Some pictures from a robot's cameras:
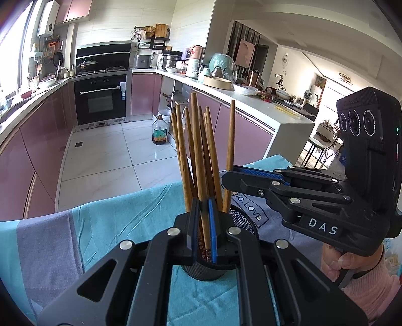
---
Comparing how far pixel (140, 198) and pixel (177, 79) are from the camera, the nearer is pixel (140, 198).
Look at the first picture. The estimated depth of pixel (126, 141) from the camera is 167.8 cm.
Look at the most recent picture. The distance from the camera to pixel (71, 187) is 98.3 cm.
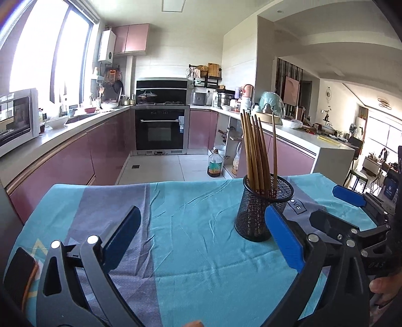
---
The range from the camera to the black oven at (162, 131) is 224.9 cm.
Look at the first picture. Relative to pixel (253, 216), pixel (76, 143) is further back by 114.0 cm.
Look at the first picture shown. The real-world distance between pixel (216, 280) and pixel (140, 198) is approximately 20.0 cm.
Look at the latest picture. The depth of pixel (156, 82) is 227.8 cm.
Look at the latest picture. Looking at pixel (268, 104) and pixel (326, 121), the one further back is pixel (326, 121).
